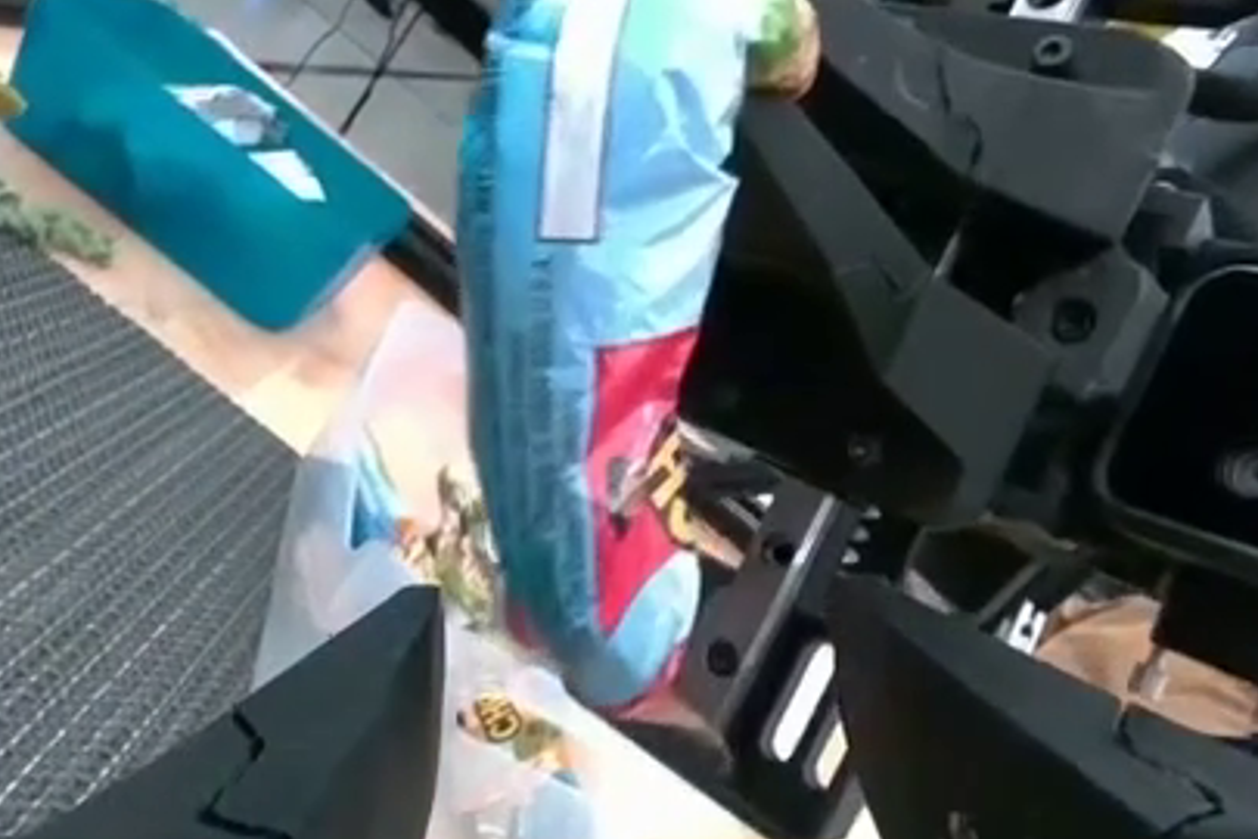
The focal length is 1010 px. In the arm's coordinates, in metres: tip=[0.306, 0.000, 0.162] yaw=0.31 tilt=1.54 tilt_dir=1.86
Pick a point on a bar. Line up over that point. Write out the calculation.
Bar: pixel (594, 306)
Where the gripper would land: (632, 611)
Gap right in the picture: about -0.026 m
Gap up in the picture: about -0.007 m (as if seen from straight overhead; perspective puts the point's pixel above the landing spot)
Picture right, in the arm's axes = (cos(yaw), sin(yaw)) = (cos(0.31), sin(0.31)) = (0.952, 0.305)
Picture up, in the arm's axes = (-sin(yaw), cos(yaw)) = (-0.305, 0.952)
Move = gap right * picture right + gap up * picture up = -0.026 * (0.952, 0.305) + (-0.007) * (-0.305, 0.952) = (-0.023, -0.015) m
New position = tip + move = (0.306, 0.000) + (-0.023, -0.015) = (0.283, -0.015) m
Distance to move = sqrt((-0.023)^2 + (-0.015)^2) = 0.027 m
Already lined up (within 0.02 m)? 0.027 >= 0.02, so no
